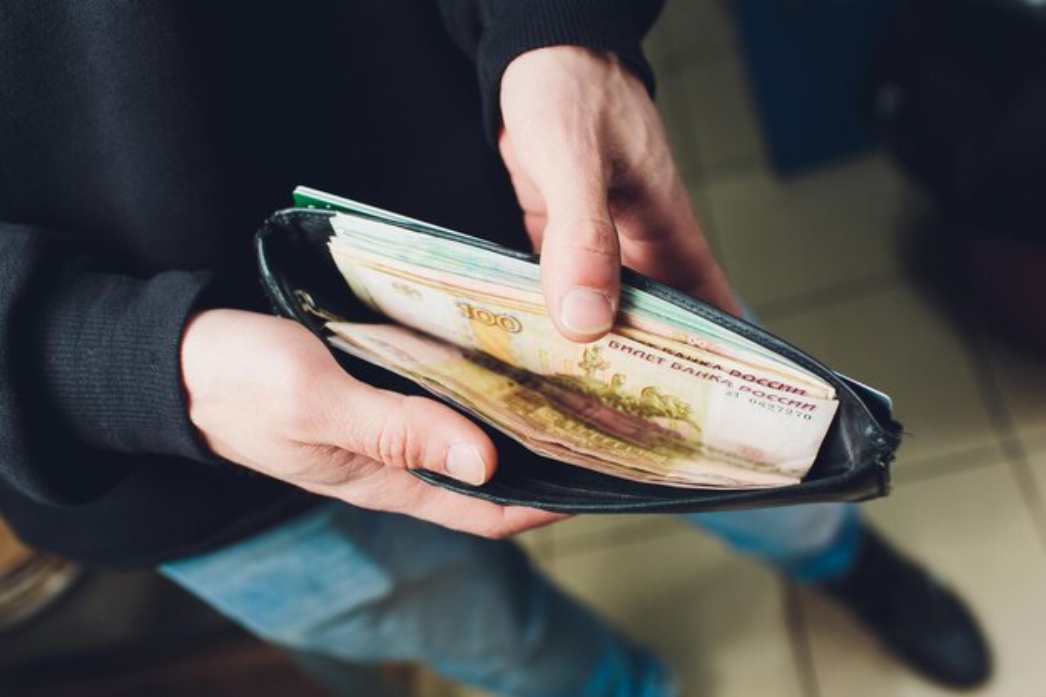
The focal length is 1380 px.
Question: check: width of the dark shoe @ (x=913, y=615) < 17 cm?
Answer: Yep

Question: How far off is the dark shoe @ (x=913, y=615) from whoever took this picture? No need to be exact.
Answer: 59 in

